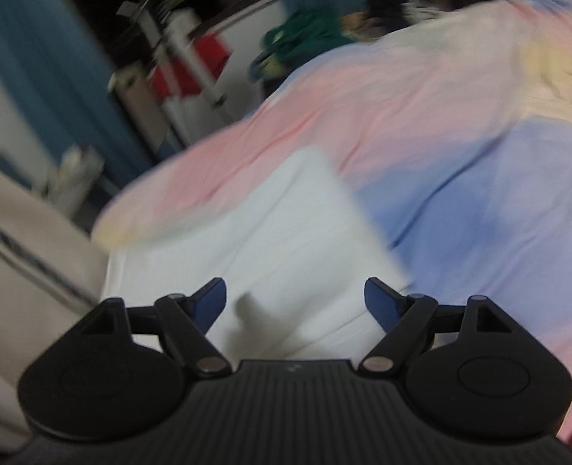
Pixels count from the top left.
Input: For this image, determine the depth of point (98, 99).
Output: 55.2 inches.
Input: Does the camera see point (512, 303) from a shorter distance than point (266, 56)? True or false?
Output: True.
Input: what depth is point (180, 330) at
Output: 2.8 inches.
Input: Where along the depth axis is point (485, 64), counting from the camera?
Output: 11.5 inches.
